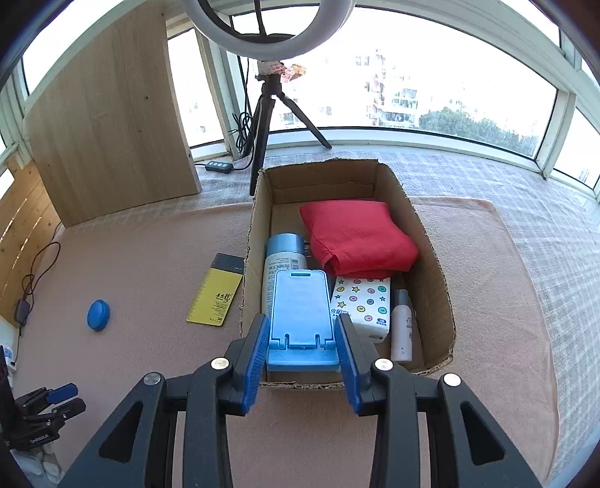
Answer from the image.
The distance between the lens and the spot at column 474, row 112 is 46 cm.
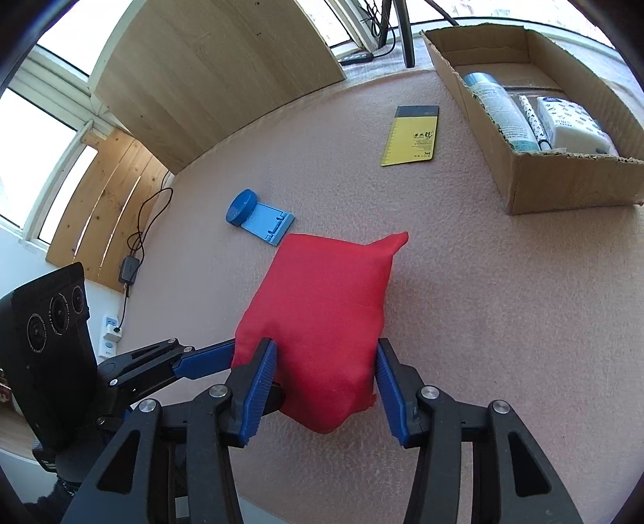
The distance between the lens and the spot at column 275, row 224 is 25 cm.
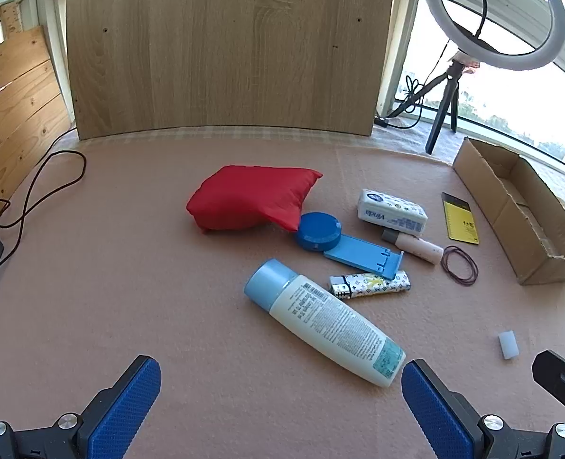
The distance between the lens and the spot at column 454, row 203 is 41 cm.
